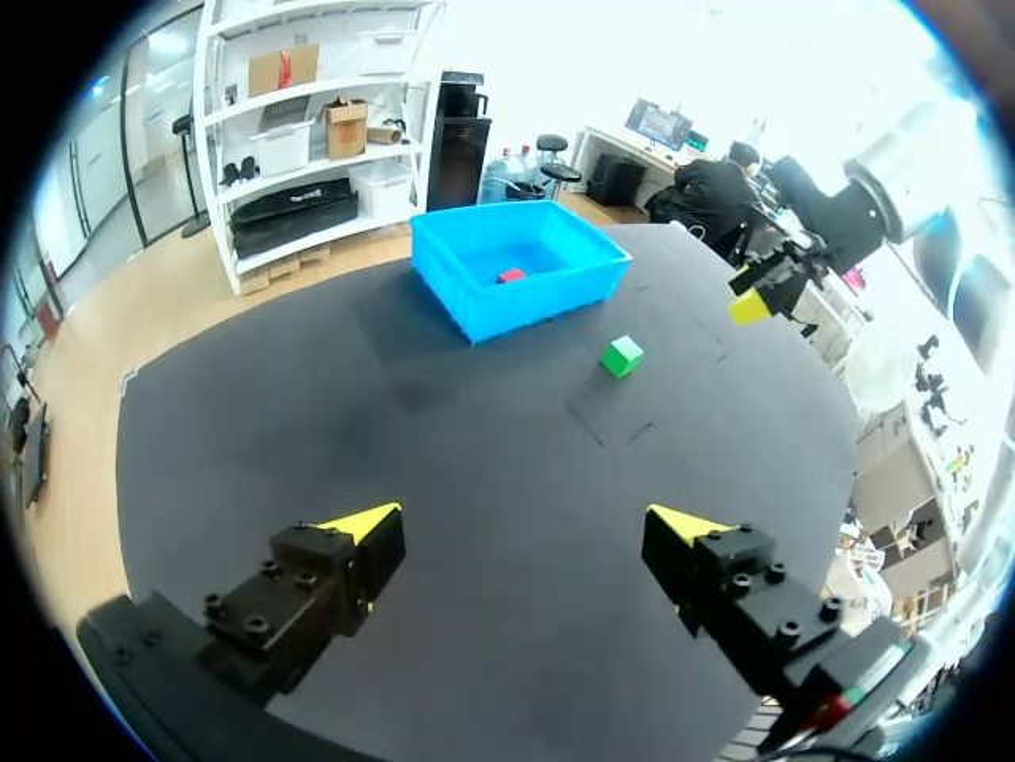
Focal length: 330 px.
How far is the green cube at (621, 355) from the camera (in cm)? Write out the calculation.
Real size ≈ 4.3 cm
Endpoints: (608, 372), (634, 342)
Apparent size = √((634 − 608)² + (372 − 342)²) = 40 px
Distance = focal length × real size / apparent size = 330 × 4.3 / 40 = 35.5 cm
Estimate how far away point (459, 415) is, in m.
0.284
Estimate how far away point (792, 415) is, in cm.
39.5
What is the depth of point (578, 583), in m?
0.217
